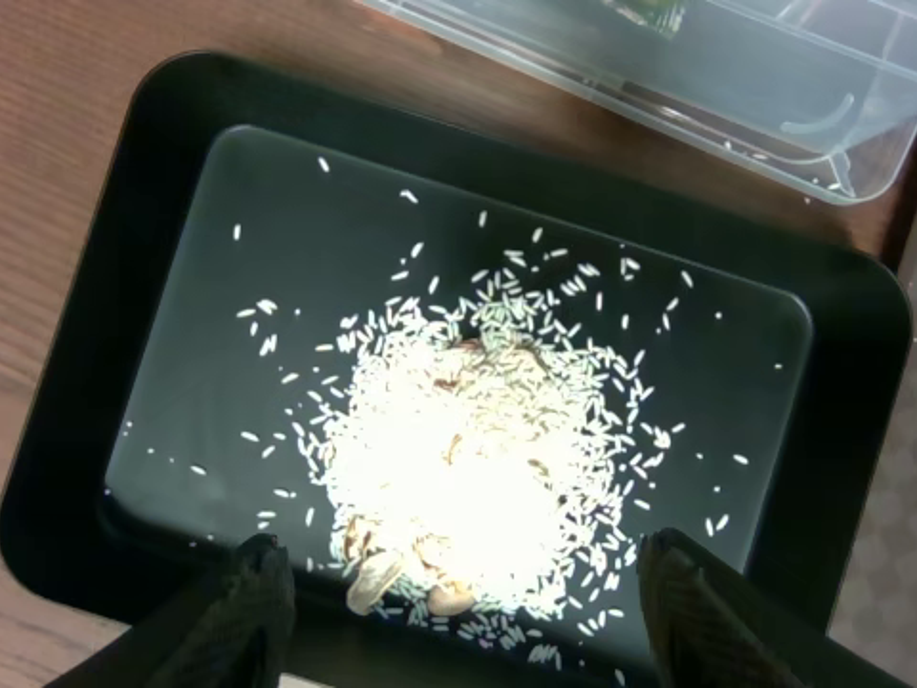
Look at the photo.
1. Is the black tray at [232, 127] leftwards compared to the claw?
yes
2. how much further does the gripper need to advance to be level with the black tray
roughly 17.9 cm
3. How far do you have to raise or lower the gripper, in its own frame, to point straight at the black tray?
up: 4.3 cm
